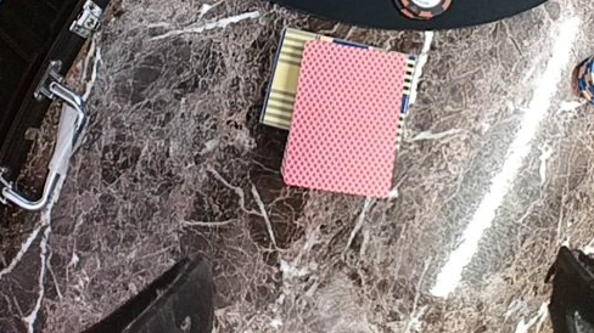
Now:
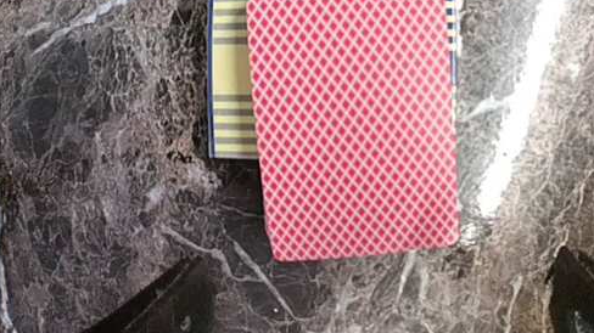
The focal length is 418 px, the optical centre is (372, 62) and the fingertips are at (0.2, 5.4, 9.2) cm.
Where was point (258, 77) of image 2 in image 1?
[299, 85]
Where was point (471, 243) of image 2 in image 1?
[400, 221]
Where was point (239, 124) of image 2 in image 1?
[281, 107]
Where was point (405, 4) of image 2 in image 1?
[385, 63]
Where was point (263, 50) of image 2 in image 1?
[307, 69]
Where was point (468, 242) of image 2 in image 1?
[398, 220]
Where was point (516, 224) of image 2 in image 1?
[432, 216]
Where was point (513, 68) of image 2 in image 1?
[444, 117]
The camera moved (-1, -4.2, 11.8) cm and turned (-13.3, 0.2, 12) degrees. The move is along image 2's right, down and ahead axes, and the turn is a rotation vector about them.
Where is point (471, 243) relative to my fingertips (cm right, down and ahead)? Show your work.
Same point in image 1: (400, 221)
Lens distortion: noticeable, but triangulation still works here
Without the rotation = (400, 221) rotated by (13.3, -0.2, -12) degrees = (418, 109)
Parallax in y = 109 - 243 = -134 px
Pixels from centre = 109 - 62 = 47 px
Depth = (focal length * move down - pixels from centre * move ahead) / parallax = (418 * (-4.2) - 47 * 11.8) / (-134) = (-1755.6 - 554.6) / (-134) = -2310.2 / (-134) = 17.2 cm
Right of the camera ≈ 4.5 cm
Down from the camera ≈ 8.2 cm
From the fingertips = (right, down, depth) - fingertips = (4.5, 8.2, 17.2) - (0.2, 5.4, 9.2) = (4.3, 2.8, 8.0) cm
Is that point where the fingertips would close? no
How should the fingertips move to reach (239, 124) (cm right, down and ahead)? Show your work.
Same point in image 1: (281, 107)
Lens distortion: small
Without the rotation = (281, 107) rotated by (13.3, -0.2, -12) degrees = (281, 28)
Parallax in y = 28 - 124 = -96 px
Pixels from centre = 28 - 62 = -34 px
Depth = (focal length * move down - pixels from centre * move ahead) / parallax = (418 * (-4.2) - (-34) * 11.8) / (-96) = (-1755.6 - (-401.2)) / (-96) = -1354.4 / (-96) = 14.1 cm
Right of the camera ≈ -4.7 cm
Down from the camera ≈ 2.2 cm
From the fingertips = (right, down, depth) - fingertips = (-4.7, 2.2, 14.1) - (0.2, 5.4, 9.2) = (-4.9, -3.2, 4.9) cm
Is that point where the fingertips would close? no
